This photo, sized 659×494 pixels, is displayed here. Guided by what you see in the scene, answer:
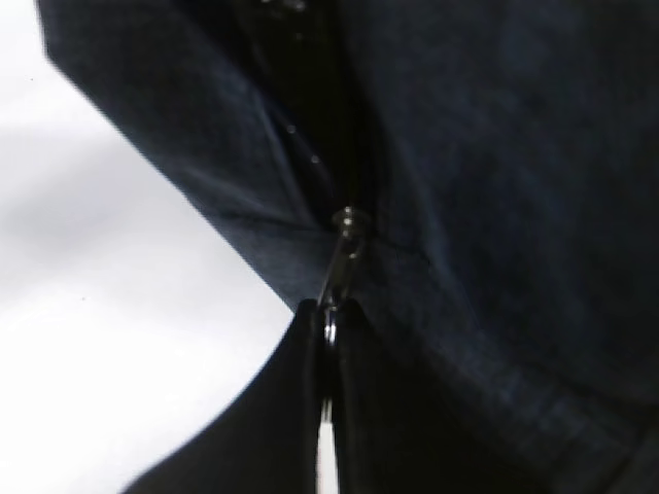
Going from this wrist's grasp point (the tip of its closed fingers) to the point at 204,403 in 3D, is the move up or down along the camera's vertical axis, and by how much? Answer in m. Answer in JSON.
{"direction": "down", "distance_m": 0.034}

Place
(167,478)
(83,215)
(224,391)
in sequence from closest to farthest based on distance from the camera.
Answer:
(167,478)
(224,391)
(83,215)

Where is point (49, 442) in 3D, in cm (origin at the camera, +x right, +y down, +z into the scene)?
(-9.7, 7.3, 17.5)

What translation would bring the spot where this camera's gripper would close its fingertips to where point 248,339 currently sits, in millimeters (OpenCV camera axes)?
(-29, 14, 59)

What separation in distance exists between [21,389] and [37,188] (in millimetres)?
103

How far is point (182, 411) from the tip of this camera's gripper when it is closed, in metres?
0.078

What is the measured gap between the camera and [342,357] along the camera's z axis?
0.299ft

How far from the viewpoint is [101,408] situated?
178 mm

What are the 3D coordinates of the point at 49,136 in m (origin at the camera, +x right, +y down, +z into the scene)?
(-0.149, -0.049, 0.270)

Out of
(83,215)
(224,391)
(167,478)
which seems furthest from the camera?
(83,215)

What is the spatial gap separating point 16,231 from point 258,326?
13.5cm

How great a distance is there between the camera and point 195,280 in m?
0.199

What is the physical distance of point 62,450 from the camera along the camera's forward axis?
0.564ft

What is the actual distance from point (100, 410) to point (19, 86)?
0.220 metres

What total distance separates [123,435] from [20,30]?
11.80 inches

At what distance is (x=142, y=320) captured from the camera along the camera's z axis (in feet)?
0.636

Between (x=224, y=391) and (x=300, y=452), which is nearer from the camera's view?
(x=300, y=452)

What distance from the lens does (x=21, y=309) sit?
0.209m

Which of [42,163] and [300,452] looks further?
[42,163]

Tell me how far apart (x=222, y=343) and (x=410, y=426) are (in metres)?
0.123

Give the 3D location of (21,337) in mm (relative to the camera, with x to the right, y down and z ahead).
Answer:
(-123, 43, 201)

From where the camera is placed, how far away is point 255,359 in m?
0.175

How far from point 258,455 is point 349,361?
0.029m

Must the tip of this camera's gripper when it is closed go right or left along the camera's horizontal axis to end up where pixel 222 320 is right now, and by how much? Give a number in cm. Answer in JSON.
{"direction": "left", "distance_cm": 3.9}

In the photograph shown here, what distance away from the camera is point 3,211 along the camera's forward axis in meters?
0.244

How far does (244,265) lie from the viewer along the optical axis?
0.198 m

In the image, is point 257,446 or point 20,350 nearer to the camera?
point 257,446
